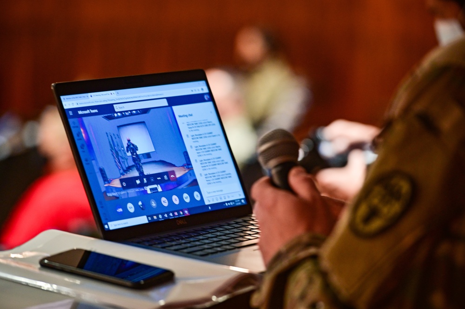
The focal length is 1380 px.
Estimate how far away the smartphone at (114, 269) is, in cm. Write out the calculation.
Edges: (51, 255), (165, 282)
Physical size across the line of sight ≈ 15.5 cm
Size in pixels = √((165 - 51)² + (282 - 255)²) = 117 px
Distance from the camera = focal length · physical size / size in pixels = 1380 · 15.5 / 117 = 182.8 cm
